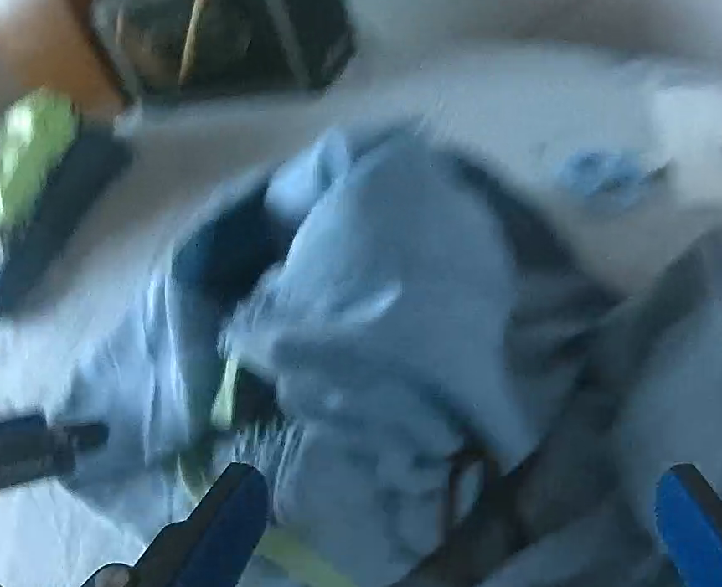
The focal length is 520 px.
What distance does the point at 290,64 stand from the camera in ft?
1.62

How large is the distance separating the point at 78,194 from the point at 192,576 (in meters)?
0.57

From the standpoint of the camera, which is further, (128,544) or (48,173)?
(48,173)

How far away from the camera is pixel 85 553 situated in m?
0.30

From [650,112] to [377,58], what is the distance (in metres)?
0.32

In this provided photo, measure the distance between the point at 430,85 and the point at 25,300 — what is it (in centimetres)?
50.4

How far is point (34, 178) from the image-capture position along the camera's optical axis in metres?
0.47

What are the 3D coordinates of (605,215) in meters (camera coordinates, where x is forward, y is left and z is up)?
(0.330, -0.169, 0.057)

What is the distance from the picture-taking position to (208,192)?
498 mm

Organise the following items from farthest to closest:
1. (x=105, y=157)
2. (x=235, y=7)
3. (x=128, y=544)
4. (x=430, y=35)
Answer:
(x=430, y=35)
(x=105, y=157)
(x=235, y=7)
(x=128, y=544)

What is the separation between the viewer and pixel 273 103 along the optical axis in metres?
0.56

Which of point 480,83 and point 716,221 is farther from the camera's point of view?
point 480,83

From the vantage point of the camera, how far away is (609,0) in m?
0.52

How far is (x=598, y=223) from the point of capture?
328mm

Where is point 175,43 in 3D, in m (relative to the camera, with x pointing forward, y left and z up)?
(0.506, 0.220, 0.277)

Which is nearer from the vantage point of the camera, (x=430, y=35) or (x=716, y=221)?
(x=716, y=221)

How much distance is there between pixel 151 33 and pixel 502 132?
406 mm

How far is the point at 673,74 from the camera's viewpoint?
0.42 meters

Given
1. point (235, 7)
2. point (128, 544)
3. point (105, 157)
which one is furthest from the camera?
point (105, 157)

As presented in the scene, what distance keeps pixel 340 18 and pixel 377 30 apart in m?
0.20

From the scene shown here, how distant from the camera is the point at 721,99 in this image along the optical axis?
1.234ft

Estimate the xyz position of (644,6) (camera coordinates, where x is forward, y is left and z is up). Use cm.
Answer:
(50.2, -33.4, 37.3)

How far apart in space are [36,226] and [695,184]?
647 millimetres
